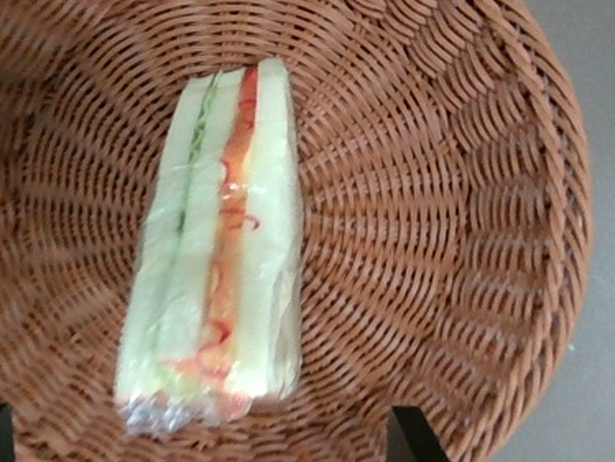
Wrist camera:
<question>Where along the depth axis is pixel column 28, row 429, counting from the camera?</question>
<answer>About 0.281m.</answer>
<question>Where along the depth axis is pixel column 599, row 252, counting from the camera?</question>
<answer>About 0.314m.</answer>
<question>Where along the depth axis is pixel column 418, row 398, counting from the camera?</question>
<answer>About 0.294m.</answer>
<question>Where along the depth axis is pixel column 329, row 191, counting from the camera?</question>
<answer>About 0.294m.</answer>
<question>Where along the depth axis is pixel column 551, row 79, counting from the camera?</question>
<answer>About 0.249m.</answer>
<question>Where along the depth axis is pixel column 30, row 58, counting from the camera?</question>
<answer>About 0.279m.</answer>
